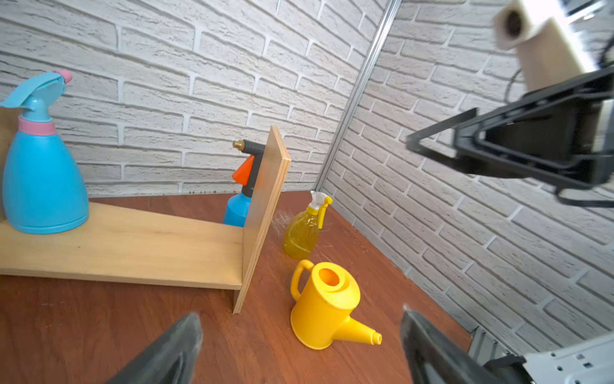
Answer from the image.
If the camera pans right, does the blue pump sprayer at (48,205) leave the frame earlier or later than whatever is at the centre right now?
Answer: earlier
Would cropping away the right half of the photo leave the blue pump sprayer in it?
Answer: yes
